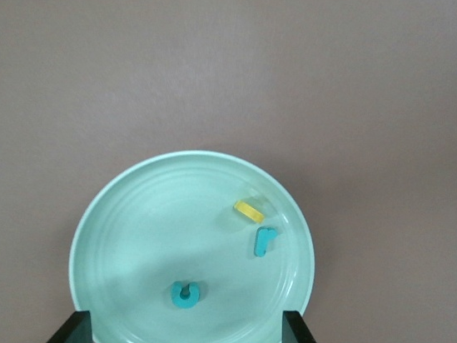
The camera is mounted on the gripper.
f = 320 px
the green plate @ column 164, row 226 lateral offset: 0.027 metres to the left
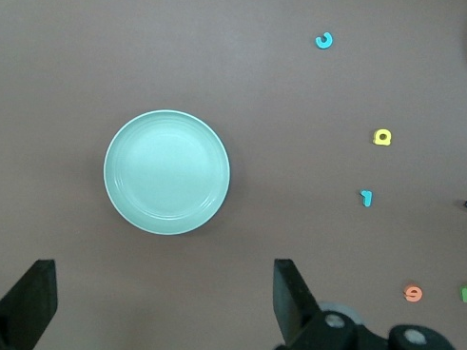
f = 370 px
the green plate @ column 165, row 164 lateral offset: 0.028 metres to the left
